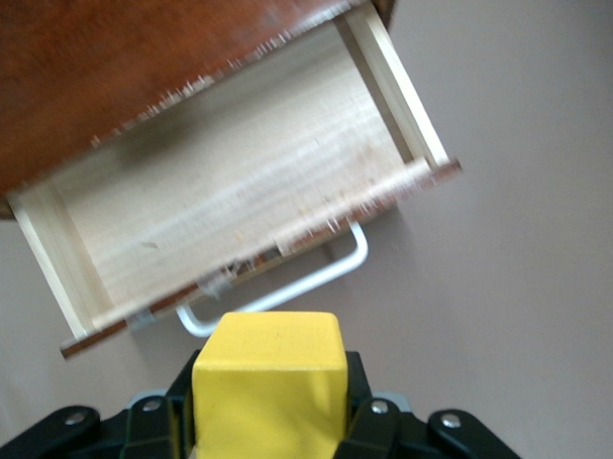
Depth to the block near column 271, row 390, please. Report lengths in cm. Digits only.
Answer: 11.6
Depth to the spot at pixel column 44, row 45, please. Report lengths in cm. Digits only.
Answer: 26.5
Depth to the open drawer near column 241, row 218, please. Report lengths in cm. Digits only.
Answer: 34.8
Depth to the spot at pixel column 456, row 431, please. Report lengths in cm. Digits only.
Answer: 10.2
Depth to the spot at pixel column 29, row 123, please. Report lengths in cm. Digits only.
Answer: 26.8
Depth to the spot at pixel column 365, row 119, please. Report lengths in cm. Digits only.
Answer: 34.1
